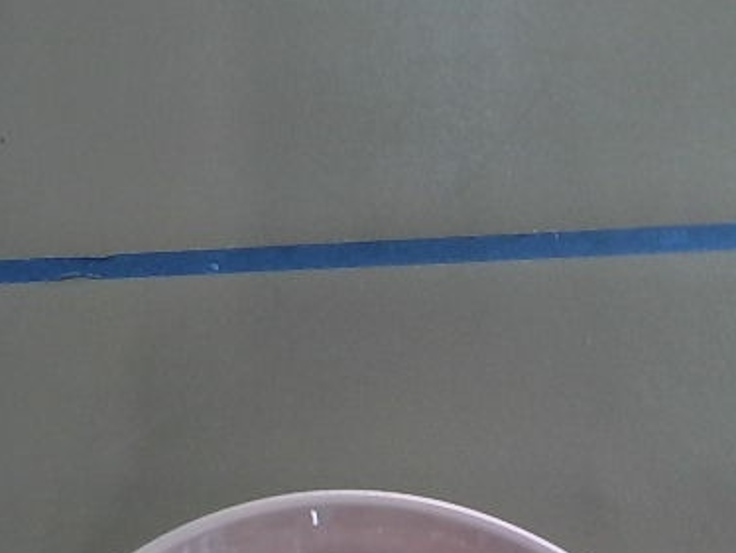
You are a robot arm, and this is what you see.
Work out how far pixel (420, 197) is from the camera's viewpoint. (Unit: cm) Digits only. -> 34.7
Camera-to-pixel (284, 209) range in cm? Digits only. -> 35.0
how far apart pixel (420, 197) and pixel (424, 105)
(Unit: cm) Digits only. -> 3.9
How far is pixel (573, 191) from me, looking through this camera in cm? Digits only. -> 34.3
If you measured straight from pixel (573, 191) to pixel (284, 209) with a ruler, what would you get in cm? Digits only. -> 10.9
